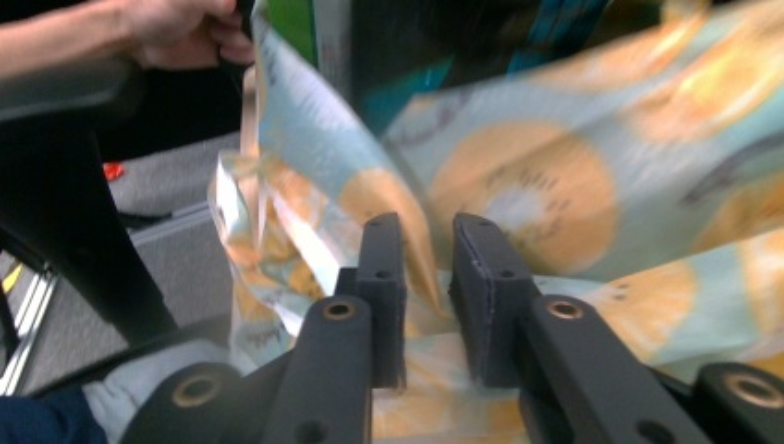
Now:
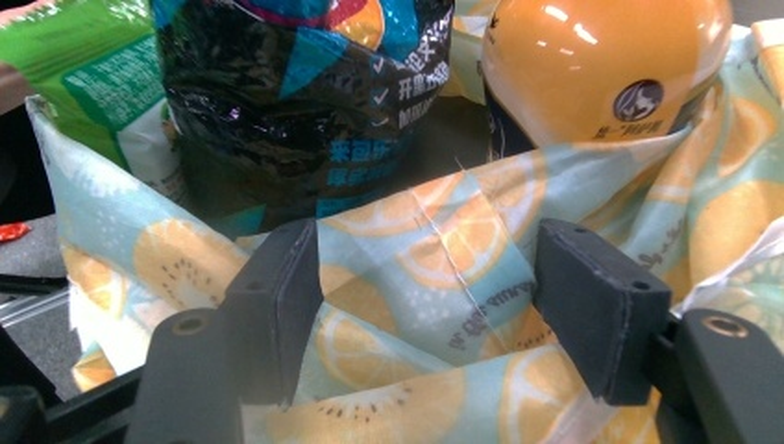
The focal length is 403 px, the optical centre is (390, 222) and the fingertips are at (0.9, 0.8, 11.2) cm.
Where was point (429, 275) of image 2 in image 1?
[653, 130]
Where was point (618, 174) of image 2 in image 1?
out of view
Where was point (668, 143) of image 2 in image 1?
out of view
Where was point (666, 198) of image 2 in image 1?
out of view
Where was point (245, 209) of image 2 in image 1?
[430, 64]
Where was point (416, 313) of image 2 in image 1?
[638, 175]
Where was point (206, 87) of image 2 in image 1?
out of view
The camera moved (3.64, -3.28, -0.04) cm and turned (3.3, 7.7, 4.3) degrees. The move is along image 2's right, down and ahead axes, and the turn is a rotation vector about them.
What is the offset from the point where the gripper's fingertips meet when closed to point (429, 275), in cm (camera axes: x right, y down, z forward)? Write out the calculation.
Match in image 1: (653, 130)
Lens distortion: small
Without the rotation = (653, 130) rotated by (-3.3, -7.7, -4.3) degrees = (573, 144)
Parallax in x = 573 − 429 = 144 px
Pixels from centre = 573 − 390 = 183 px
Depth = (focal length × move right − pixels from centre × move ahead) / parallax = (403 × 3.64 − 183 × (-0.04)) / 144 = (1466.92 − (-7.32)) / 144 = 1474.24 / 144 = 10.2 cm
Right of the camera = (x − centre x) × depth / focal length = (429 − 390) × 10.2 / 403 = 1.0 cm
Down from the camera = (y − centre y) × depth / focal length = (275 − 222) × 10.2 / 403 = 1.3 cm
Offset = (right, down, depth) − fingertips = (1.0, 1.3, 10.2) − (0.9, 0.8, 11.2) = (0.1, 0.5, -1.0) cm
Between the fingers? yes
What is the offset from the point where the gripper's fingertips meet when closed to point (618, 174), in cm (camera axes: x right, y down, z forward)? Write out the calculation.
Match in image 1: out of view, so can't triangulate
Depth by eye ≈ 8.9 cm
Right of the camera = (x − centre x) × depth / focal length = (618 − 390) × 8.9 / 403 = 5.0 cm
Down from the camera = (y − centre y) × depth / focal length = (174 − 222) × 8.9 / 403 = -1.1 cm
Offset = (right, down, depth) − fingertips = (5.0, -1.1, 8.9) − (0.9, 0.8, 11.2) = (4.1, -1.9, -2.3) cm
Between the fingers? no
